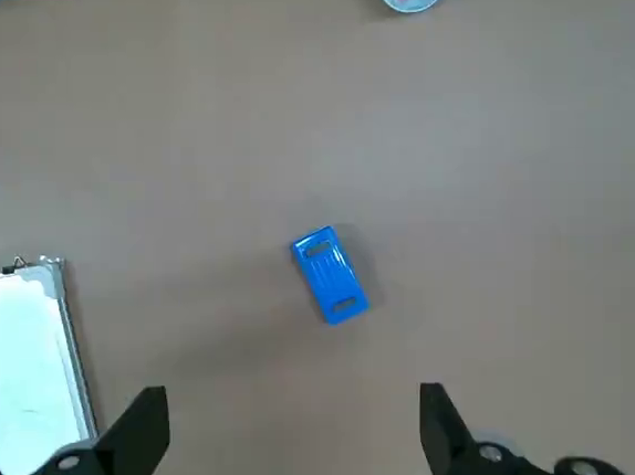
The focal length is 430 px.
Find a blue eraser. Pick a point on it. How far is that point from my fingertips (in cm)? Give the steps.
Where the fingertips would meet: at (297, 387), depth ≈ 15.6 cm
Blue eraser: at (330, 276), depth ≈ 49.1 cm
Forward = object depth - fingertip depth = 49.1 - 15.6 = 33.5 cm
Right of the fingertips ≈ 1.9 cm
Down from the fingertips ≈ -0.9 cm
Straight-line distance = √(forward² + right² + down²) = √(33.5² + 1.9² + (-0.9)²) = 33.6 cm
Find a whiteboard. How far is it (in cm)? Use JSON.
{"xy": [21, 357], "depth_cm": 53.7}
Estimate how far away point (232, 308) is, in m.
0.533
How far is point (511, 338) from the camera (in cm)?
51.9
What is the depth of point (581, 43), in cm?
49.0
